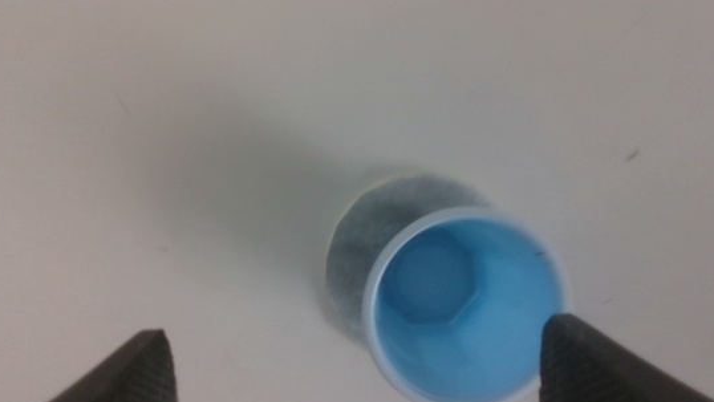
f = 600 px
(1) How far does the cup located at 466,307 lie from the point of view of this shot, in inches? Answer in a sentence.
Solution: The cup located at 466,307 appears at a camera distance of 10.5 in.
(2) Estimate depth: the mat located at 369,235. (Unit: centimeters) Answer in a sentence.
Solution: The distance between the lens and the mat located at 369,235 is 27.4 cm.
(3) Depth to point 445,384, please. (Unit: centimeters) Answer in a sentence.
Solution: The distance between the lens and point 445,384 is 21.7 cm.
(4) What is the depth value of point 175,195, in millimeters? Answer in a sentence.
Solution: Seen from the camera, point 175,195 lies at a depth of 273 mm.
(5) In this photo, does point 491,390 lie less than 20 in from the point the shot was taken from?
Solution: Yes.
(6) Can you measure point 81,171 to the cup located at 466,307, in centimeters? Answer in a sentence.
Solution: Point 81,171 and the cup located at 466,307 are 18.2 cm apart.
